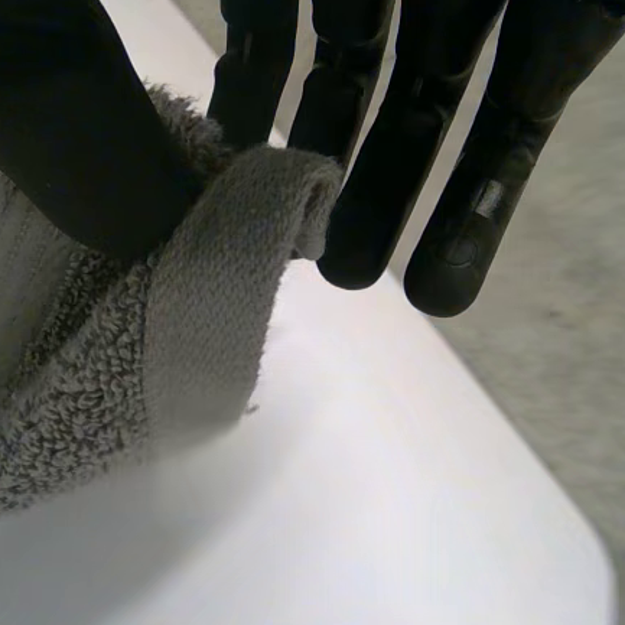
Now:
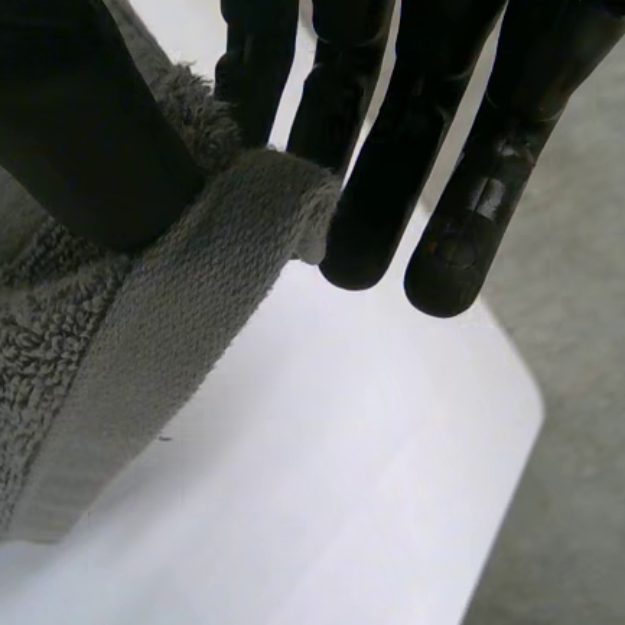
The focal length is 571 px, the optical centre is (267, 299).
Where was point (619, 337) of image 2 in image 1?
out of view
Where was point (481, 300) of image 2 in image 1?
[515, 435]
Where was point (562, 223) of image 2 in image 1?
[600, 342]
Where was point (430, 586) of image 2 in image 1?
out of view
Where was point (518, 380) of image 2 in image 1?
[575, 531]
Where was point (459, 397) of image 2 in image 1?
[519, 569]
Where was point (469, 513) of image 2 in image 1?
out of view
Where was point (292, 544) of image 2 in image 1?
out of view
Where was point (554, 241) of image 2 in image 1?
[594, 363]
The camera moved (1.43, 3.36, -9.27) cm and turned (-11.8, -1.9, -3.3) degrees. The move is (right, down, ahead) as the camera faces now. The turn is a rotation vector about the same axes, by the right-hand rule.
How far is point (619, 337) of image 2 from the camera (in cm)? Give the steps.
Same point in image 1: out of view, so can't triangulate
Depth by eye ≈ 64.2 cm
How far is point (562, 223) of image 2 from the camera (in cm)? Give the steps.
Same point in image 1: (600, 342)
Lens distortion: small
Without the rotation = (600, 342) rotated by (11.8, 1.9, 3.3) degrees = (627, 244)
Disparity in x = 627 - 562 = 65 px
Pixels from centre = 627 - 267 = 360 px
Depth = (focal length · move right - pixels from centre · move ahead) / disparity = (571 · 1.43 - 360 · (-9.27)) / 65 = (816.53 - (-3337.2)) / 65 = 4153.73 / 65 = 63.9 cm
